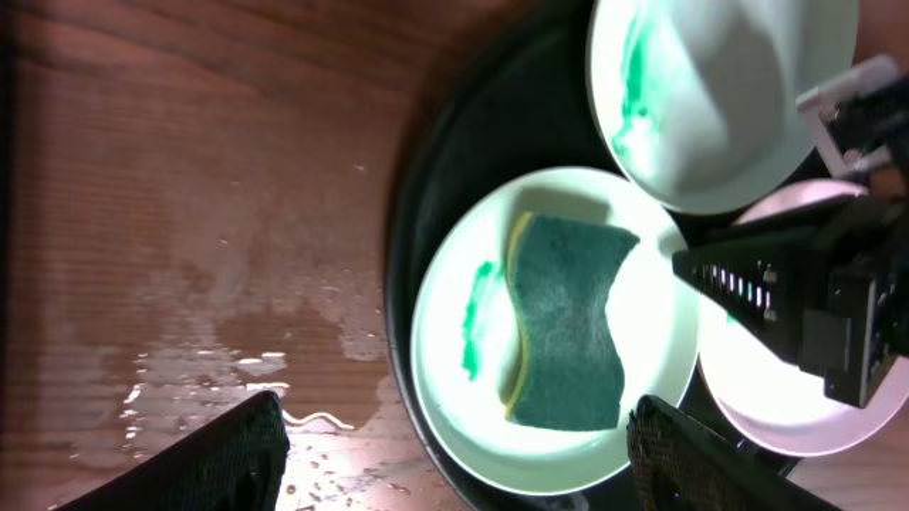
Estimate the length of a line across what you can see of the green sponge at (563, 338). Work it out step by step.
Actual size: about 11.2 cm
Endpoints: (554, 429), (575, 221)
Apparent size = sqrt((575 - 554)^2 + (429 - 221)^2) = 209 px
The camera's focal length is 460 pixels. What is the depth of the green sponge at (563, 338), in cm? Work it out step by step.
Depth = focal length * actual size / apparent size = 460 * 11.2 / 209 = 24.7 cm
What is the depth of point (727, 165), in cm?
29.5
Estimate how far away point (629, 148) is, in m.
0.27
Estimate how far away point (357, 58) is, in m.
0.23
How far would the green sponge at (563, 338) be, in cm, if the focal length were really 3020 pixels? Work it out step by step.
Depth = focal length * actual size / apparent size = 3020 * 11.2 / 209 = 161.8 cm
